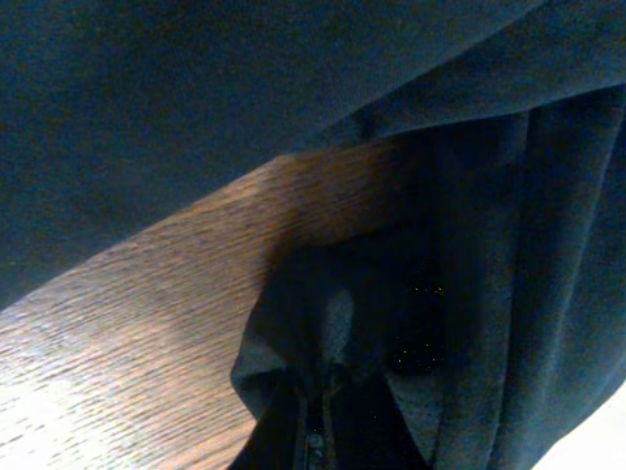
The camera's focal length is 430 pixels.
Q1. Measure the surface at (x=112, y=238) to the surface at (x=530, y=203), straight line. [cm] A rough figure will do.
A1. 9 centimeters

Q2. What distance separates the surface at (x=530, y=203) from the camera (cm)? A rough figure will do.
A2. 10 centimeters

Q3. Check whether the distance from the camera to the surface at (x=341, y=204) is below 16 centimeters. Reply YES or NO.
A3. YES

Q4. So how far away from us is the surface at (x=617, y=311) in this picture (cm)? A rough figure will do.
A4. 12 centimeters

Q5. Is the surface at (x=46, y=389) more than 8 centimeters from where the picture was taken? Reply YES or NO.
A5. YES

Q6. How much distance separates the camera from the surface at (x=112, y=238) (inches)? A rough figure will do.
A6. 4 inches

